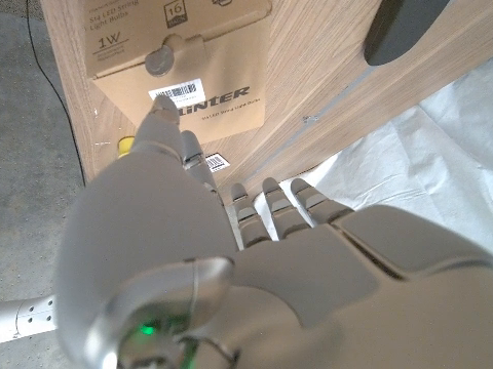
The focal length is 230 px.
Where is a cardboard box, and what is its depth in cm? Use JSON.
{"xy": [201, 37], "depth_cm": 17.1}
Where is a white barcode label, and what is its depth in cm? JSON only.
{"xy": [186, 92], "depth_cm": 21.5}
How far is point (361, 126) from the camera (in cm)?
59.8
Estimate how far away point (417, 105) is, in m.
0.555
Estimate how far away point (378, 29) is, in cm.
29.4
